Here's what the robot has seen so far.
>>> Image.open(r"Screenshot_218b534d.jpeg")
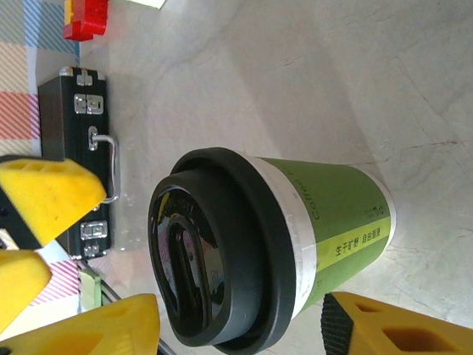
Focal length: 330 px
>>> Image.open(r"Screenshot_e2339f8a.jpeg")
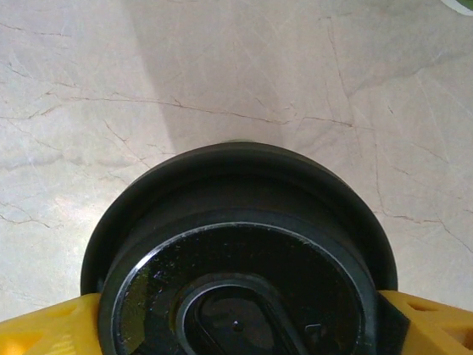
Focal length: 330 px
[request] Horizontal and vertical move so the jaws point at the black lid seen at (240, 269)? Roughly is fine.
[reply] 0.00 m left; 0.02 m up.
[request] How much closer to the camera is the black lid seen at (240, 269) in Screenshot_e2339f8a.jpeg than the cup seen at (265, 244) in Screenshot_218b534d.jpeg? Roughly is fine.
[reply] 0.03 m.
